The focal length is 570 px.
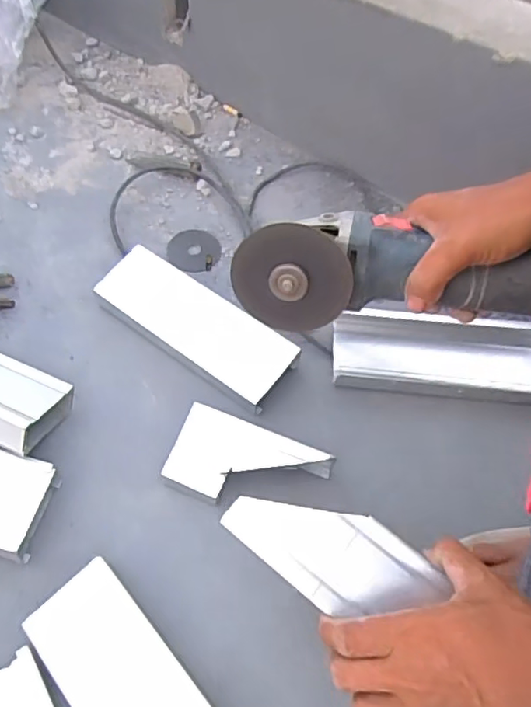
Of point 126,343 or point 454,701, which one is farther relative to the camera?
point 126,343

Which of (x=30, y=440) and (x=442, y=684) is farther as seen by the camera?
(x=30, y=440)

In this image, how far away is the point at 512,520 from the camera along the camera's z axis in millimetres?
537

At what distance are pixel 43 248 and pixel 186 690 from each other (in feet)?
1.61

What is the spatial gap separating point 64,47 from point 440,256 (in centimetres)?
79.5

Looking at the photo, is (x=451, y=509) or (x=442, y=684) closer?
(x=442, y=684)

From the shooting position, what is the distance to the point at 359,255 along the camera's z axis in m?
0.44

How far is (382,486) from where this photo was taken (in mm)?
556

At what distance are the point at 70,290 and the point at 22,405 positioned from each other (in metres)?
0.18

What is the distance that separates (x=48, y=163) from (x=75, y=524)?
19.50 inches

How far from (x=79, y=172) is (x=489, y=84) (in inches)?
19.70

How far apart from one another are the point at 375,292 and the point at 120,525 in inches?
11.70

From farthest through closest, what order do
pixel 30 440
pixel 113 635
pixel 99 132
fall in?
pixel 99 132 > pixel 30 440 > pixel 113 635

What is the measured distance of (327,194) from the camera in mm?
747

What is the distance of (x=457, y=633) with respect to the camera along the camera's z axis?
37.5cm

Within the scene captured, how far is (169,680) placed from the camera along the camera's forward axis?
0.43 metres

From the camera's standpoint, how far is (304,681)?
45.8 cm

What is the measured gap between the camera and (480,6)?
0.60m

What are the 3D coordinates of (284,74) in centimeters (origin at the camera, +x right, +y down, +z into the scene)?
(2.4, -37.2, 74.5)

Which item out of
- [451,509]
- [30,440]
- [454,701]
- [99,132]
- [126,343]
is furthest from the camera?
[99,132]

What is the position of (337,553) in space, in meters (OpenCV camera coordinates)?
(0.050, 0.146, 0.443)

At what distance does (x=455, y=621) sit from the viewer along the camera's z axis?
380 millimetres

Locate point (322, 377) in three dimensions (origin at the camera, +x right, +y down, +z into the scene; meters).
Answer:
(0.054, 0.023, 0.595)
